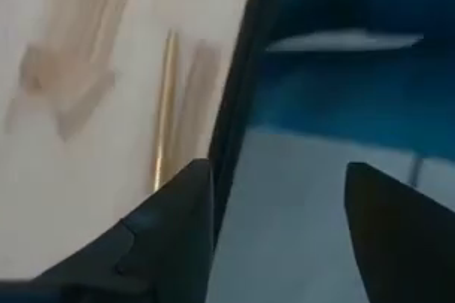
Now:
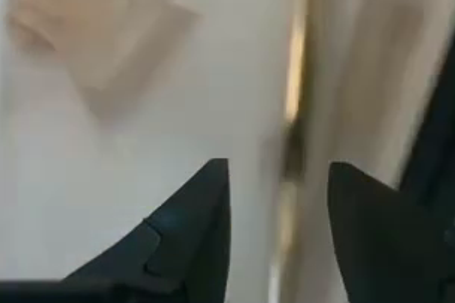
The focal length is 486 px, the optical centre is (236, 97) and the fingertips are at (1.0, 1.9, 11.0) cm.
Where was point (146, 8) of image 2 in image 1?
[95, 70]
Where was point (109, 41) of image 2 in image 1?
[74, 86]
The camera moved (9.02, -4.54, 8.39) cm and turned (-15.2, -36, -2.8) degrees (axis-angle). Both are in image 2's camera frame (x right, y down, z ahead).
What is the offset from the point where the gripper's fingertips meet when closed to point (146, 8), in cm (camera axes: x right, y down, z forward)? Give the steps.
Match in image 1: (95, 70)
Lens distortion: small
Without the rotation = (95, 70) rotated by (15.2, 36, 2.8) degrees = (419, -71)
Shift in x = 419 - 146 = 273 px
Pixels from centre = 419 - 236 = 183 px
Depth = (focal length × move right - pixels from centre × move ahead) / shift = (486 × 9.02 - 183 × 8.39) / 273 = (4383.72 - 1535.37) / 273 = 2848.35 / 273 = 10.4 cm
Right of the camera = (x - centre x) × depth / focal length = (146 - 236) × 10.4 / 486 = -1.9 cm
Down from the camera = (y - centre y) × depth / focal length = (8 - 97) × 10.4 / 486 = -1.9 cm
From the fingertips = (right, down, depth) - fingertips = (-1.9, -1.9, 10.4) - (1.0, 1.9, 11.0) = (-2.9, -3.8, -0.6) cm
Is that point where the fingertips would close? no
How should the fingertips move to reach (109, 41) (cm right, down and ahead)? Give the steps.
Match in image 1: (74, 86)
Lens distortion: small
Without the rotation = (74, 86) rotated by (15.2, 36, 2.8) degrees = (396, -52)
Shift in x = 396 - 109 = 287 px
Pixels from centre = 396 - 236 = 160 px
Depth = (focal length × move right - pixels from centre × move ahead) / shift = (486 × 9.02 - 160 × 8.39) / 287 = (4383.72 - 1342.4) / 287 = 3041.32 / 287 = 10.6 cm
Right of the camera = (x - centre x) × depth / focal length = (109 - 236) × 10.6 / 486 = -2.8 cm
Down from the camera = (y - centre y) × depth / focal length = (41 - 97) × 10.6 / 486 = -1.2 cm
From the fingertips = (right, down, depth) - fingertips = (-2.8, -1.2, 10.6) - (1.0, 1.9, 11.0) = (-3.8, -3.1, -0.4) cm
Is that point where the fingertips would close? no
